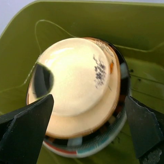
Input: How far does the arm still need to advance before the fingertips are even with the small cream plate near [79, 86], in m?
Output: Only counting the approach direction, the small cream plate near [79, 86] is forward of the fingertip plane by 0.073 meters.
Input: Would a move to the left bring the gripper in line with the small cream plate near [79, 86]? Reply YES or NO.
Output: YES
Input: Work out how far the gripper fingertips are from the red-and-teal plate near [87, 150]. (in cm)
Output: The separation between the fingertips and the red-and-teal plate near [87, 150] measures 11.2 centimeters.
